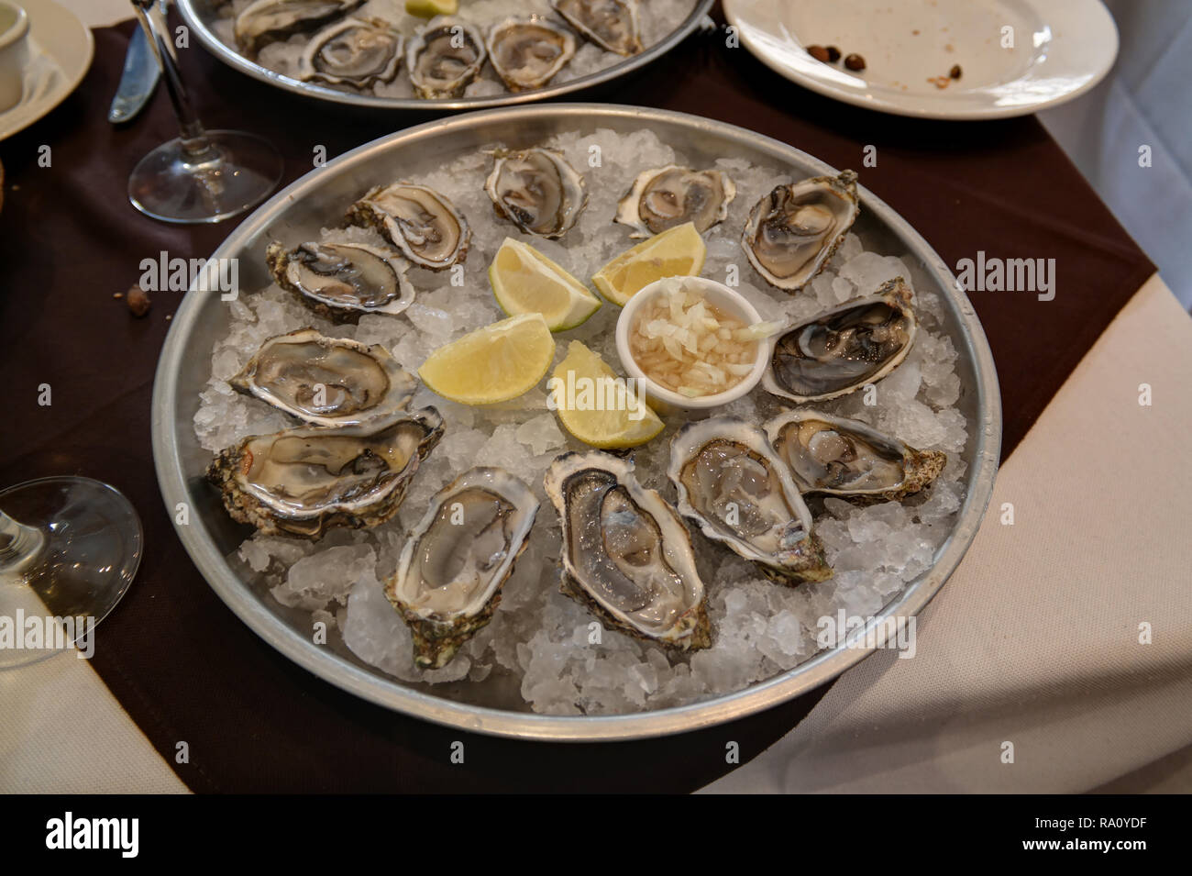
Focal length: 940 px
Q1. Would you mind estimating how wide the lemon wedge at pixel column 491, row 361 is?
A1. around 32 mm

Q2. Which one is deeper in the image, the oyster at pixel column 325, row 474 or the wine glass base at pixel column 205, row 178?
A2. the wine glass base

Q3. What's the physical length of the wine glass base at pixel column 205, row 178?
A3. around 86 mm

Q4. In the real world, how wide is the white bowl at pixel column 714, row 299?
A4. around 66 mm

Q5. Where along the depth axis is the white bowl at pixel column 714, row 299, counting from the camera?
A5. around 424 mm

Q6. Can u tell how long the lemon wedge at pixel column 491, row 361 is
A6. around 57 mm

